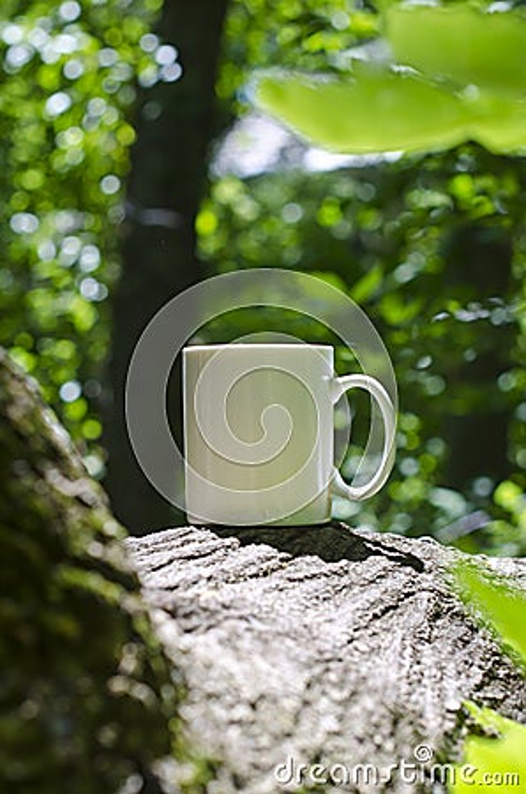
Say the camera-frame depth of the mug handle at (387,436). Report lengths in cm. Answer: It's about 108.7 centimetres away.
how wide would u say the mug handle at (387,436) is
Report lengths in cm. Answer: My estimate is 4.1 centimetres.
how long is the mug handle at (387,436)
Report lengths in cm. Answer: My estimate is 7.1 centimetres.
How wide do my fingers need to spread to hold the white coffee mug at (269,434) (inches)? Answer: Roughly 4.4 inches.
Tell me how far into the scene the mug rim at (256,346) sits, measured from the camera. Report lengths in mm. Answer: Its depth is about 1016 millimetres.
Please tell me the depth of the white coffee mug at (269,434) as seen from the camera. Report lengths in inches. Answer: 39.5 inches or so.
